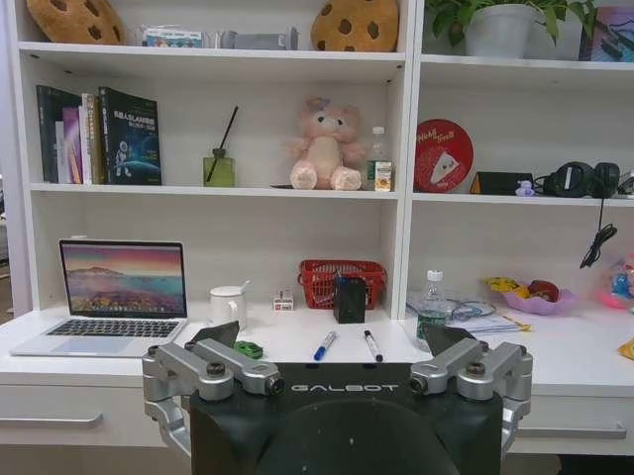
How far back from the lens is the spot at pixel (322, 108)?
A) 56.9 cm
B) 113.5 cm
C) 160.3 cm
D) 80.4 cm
B) 113.5 cm
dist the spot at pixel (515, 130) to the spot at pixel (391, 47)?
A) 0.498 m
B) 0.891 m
A) 0.498 m
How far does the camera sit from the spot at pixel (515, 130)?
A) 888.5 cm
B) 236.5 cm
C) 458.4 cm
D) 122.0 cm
D) 122.0 cm
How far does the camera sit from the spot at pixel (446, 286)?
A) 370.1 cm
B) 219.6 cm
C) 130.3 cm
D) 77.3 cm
C) 130.3 cm
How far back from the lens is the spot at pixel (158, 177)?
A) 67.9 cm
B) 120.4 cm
B) 120.4 cm
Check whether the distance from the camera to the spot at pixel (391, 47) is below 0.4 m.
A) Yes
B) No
B) No
